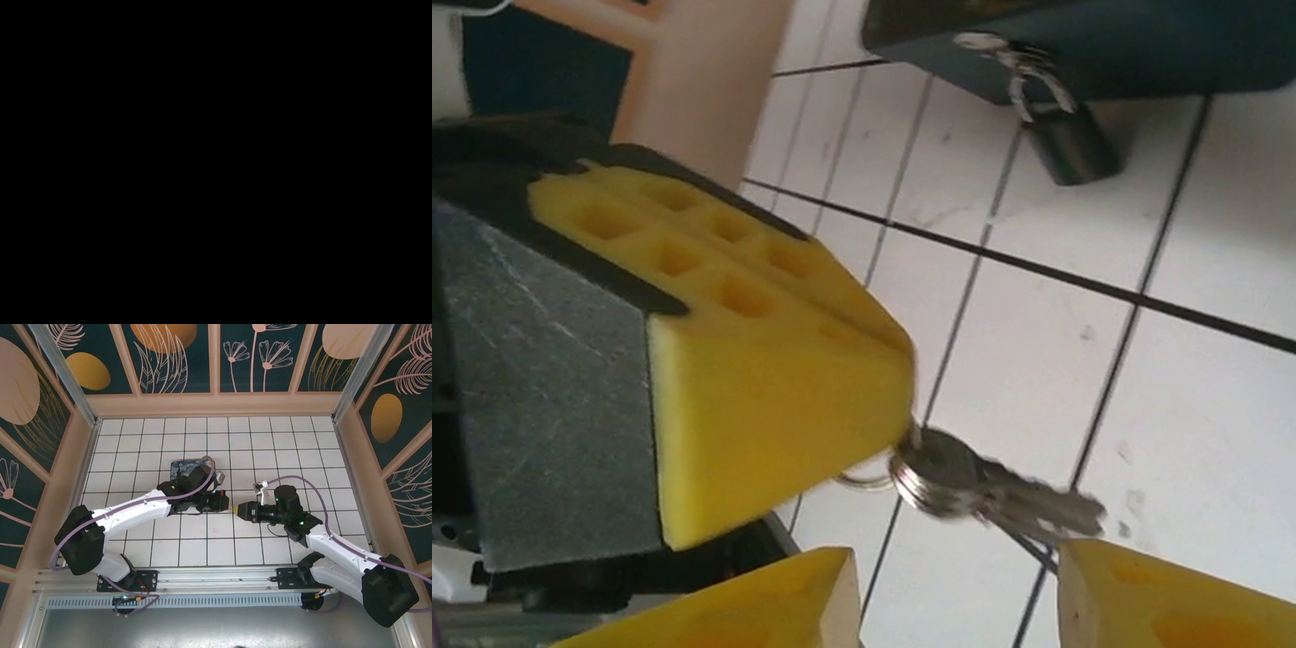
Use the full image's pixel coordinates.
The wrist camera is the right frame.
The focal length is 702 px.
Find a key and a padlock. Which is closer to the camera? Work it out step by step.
Key: pixel (997, 491), depth: about 11.2 cm
Padlock: pixel (1064, 140), depth: about 25.7 cm
Depths: 11.2 < 25.7
Answer: key
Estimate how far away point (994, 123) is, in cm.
33.8
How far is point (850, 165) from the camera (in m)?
0.465
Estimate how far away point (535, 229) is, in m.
0.092
